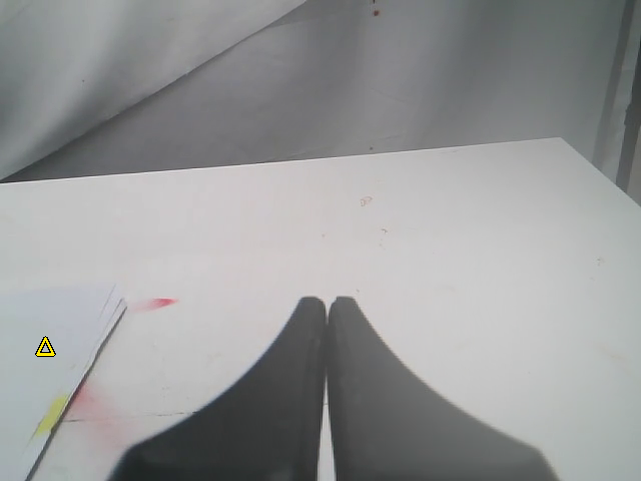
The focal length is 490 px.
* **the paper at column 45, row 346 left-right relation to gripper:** Left.
